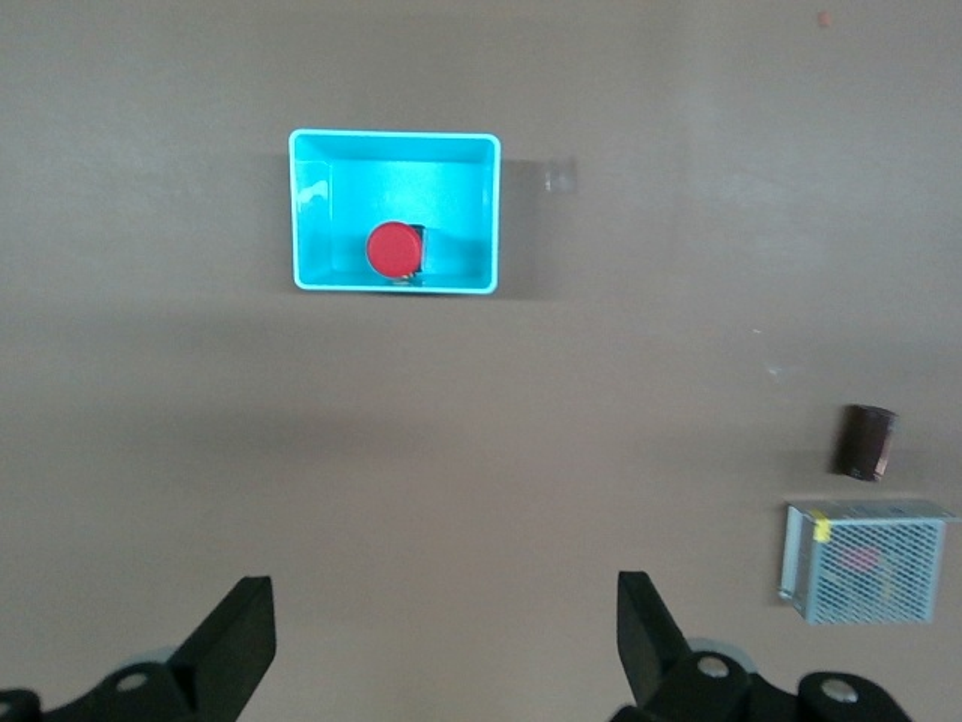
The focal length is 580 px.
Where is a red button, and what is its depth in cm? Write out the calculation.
Position in the image: (396, 247)
Edges: (394, 221), (394, 277)
Span in the image = 277 - 221 = 56 px
Actual span: about 3.9 cm
Distance = focal length * actual span / span in the image = 580 * 3.9 / 56 = 40.4 cm
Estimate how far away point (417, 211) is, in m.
0.480
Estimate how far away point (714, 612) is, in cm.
55.7
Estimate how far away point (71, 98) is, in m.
0.456
